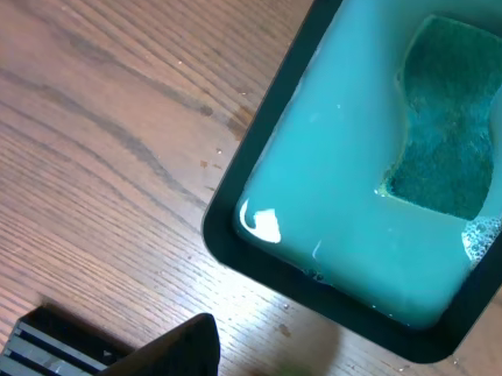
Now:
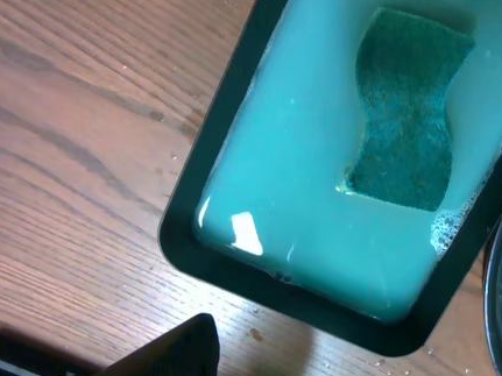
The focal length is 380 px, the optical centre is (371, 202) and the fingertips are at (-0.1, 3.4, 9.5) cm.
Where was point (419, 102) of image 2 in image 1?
[464, 110]
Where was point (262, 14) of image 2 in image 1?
[316, 16]
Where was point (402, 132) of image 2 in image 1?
[445, 139]
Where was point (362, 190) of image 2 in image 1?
[401, 194]
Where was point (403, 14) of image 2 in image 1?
[454, 22]
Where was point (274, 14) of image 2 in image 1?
[327, 17]
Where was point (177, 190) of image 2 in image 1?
[223, 183]
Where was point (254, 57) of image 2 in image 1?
[305, 58]
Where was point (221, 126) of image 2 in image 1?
[269, 123]
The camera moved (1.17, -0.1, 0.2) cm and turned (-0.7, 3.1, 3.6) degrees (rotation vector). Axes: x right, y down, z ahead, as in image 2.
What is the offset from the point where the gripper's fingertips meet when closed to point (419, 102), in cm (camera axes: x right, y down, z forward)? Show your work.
In image 1: (464, 110)
Lens distortion: small
With the camera's turn undone = (464, 110) rotated by (0.7, -3.1, -3.6) degrees = (437, 101)
Parallax in x = 437 - 419 = 18 px
Pixels from centre = 437 - 371 = 66 px
Depth = (focal length × move right - pixels from centre × move ahead) / parallax = (380 × 1.17 - 66 × 0.2) / 18 = (444.6 - 13.2) / 18 = 431.4 / 18 = 24.0 cm
Right of the camera = (x - centre x) × depth / focal length = (419 - 371) × 24.0 / 380 = 3.0 cm
Down from the camera = (y - centre y) × depth / focal length = (102 - 202) × 24.0 / 380 = -6.3 cm
Offset = (right, down, depth) - fingertips = (3.0, -6.3, 24.0) - (-0.1, 3.4, 9.5) = (3.1, -9.7, 14.5) cm
Is that point where the fingertips would close? no
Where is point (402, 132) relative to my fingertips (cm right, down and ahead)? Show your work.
In image 1: (445, 139)
Lens distortion: small
With the camera's turn undone = (445, 139) rotated by (0.7, -3.1, -3.6) degrees = (420, 131)
Parallax in x = 420 - 402 = 18 px
Pixels from centre = 420 - 371 = 49 px
Depth = (focal length × move right - pixels from centre × move ahead) / parallax = (380 × 1.17 - 49 × 0.2) / 18 = (444.6 - 9.8) / 18 = 434.8 / 18 = 24.2 cm
Right of the camera = (x - centre x) × depth / focal length = (402 - 371) × 24.2 / 380 = 2.0 cm
Down from the camera = (y - centre y) × depth / focal length = (132 - 202) × 24.2 / 380 = -4.5 cm
Offset = (right, down, depth) - fingertips = (2.0, -4.5, 24.2) - (-0.1, 3.4, 9.5) = (2.1, -7.9, 14.7) cm
Is that point where the fingertips would close? no
